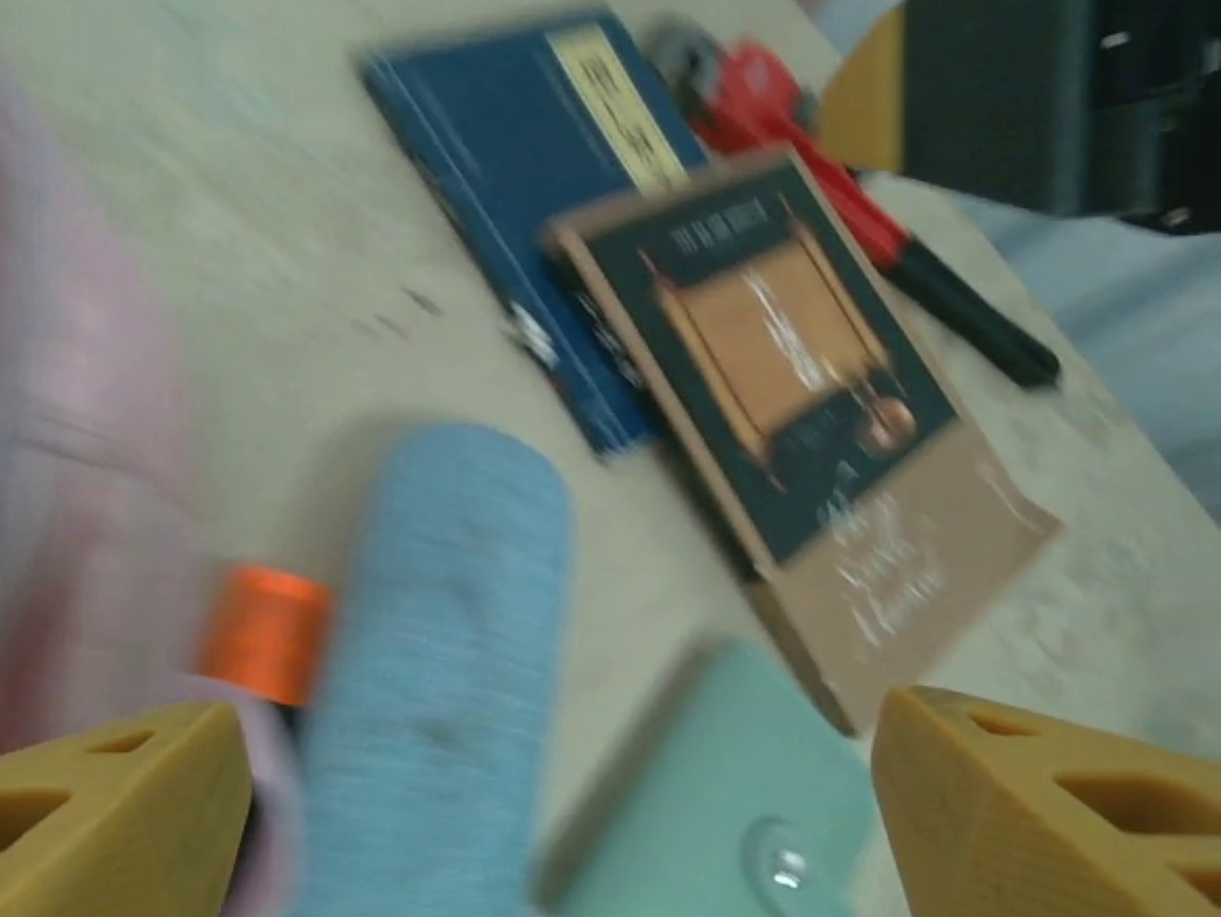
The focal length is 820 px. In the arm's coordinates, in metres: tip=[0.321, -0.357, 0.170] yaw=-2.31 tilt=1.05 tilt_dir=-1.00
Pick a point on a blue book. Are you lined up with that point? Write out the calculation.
Blue book: pixel (534, 119)
Where the gripper would land if it went straight down: (344, 816)
Error right in the image ≈ 0.043 m
Error up in the image ≈ 0.262 m
Image right, in the arm's axes = (cos(yaw), sin(yaw)) = (cos(-2.31), sin(-2.31)) = (-0.674, -0.739)
Image up, in the arm's axes = (-sin(yaw), cos(yaw)) = (0.739, -0.674)
Move = error right × image right + error up × image up = 0.043 × (-0.674, -0.739) + 0.262 × (0.739, -0.674) = (0.165, -0.208) m
Target = tip + move = (0.321, -0.357) + (0.165, -0.208) = (0.486, -0.565) m
Length of the move = √(0.165² + (-0.208)²) = 0.265 m
Lined up (within 0.02 m)? 0.265 ≥ 0.02, so no
